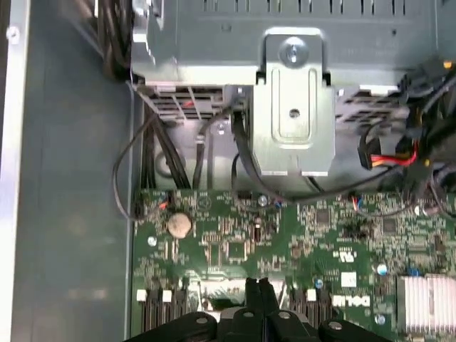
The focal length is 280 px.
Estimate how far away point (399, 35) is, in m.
0.167
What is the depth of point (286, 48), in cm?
16.6
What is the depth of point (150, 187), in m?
0.255
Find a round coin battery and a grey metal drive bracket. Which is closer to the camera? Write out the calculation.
Round coin battery: pixel (179, 225), depth ~ 23.9 cm
Grey metal drive bracket: pixel (293, 106), depth ~ 16.6 cm
Comparison: 16.6 < 23.9
Answer: grey metal drive bracket
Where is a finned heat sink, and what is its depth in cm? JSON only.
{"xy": [427, 305], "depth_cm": 23.5}
